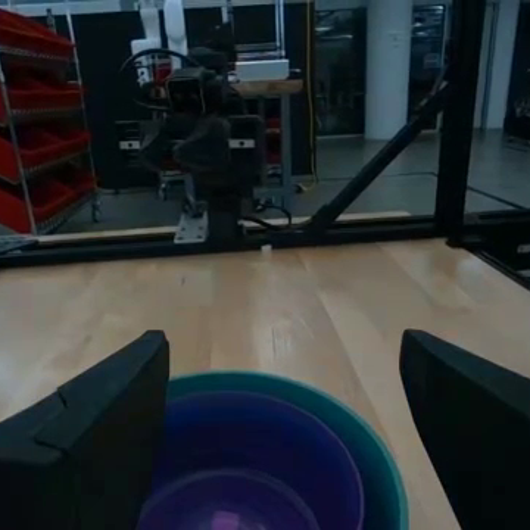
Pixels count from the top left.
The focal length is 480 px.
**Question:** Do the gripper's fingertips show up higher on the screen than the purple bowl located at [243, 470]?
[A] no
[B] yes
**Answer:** B

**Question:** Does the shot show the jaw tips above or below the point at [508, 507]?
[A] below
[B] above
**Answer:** B

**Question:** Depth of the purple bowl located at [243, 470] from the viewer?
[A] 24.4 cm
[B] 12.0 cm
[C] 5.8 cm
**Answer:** A

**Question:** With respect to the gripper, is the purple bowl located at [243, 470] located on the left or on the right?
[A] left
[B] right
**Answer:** A

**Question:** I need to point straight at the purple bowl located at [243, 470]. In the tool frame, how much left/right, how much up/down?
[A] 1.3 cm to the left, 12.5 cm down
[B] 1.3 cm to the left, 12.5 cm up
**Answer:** A

